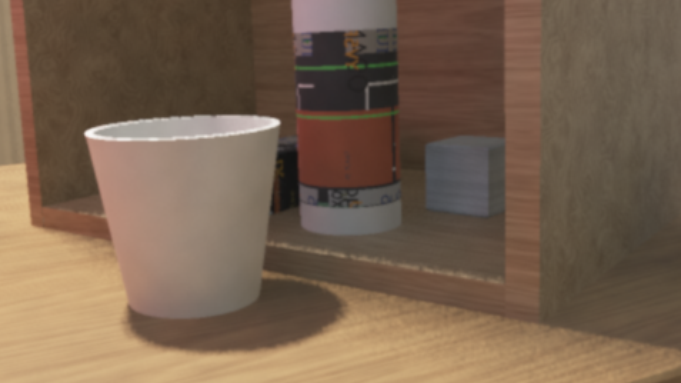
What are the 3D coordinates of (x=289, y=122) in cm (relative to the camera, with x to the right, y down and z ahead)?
(-4.4, -6.0, 69.7)

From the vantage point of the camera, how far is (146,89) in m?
0.607

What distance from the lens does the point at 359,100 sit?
429mm

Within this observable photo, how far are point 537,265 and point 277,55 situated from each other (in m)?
0.400

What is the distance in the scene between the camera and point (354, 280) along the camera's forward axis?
399 mm

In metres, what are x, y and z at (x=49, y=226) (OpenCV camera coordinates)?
(-0.198, 0.024, 0.537)

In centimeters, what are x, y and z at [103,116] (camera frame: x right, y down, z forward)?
(-17.2, -5.4, 57.5)

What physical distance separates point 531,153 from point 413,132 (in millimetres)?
297

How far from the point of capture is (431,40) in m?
0.608

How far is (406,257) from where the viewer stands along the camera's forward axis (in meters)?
0.397

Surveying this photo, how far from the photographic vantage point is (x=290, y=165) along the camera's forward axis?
0.506m

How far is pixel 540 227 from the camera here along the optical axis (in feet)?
1.119

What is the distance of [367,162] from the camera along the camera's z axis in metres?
0.436

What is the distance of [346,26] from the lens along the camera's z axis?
421 mm
